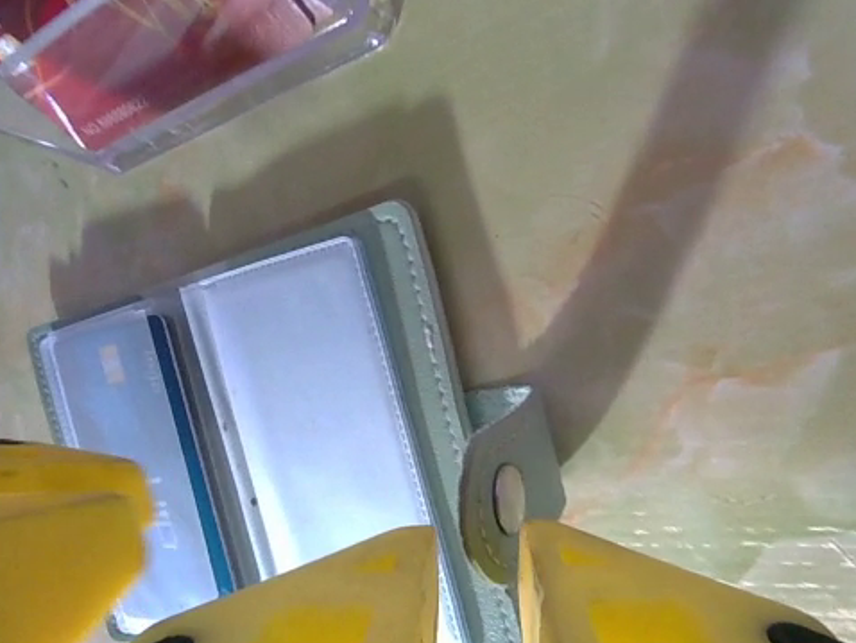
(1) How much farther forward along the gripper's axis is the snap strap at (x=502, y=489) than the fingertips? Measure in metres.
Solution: Something like 0.015 metres.
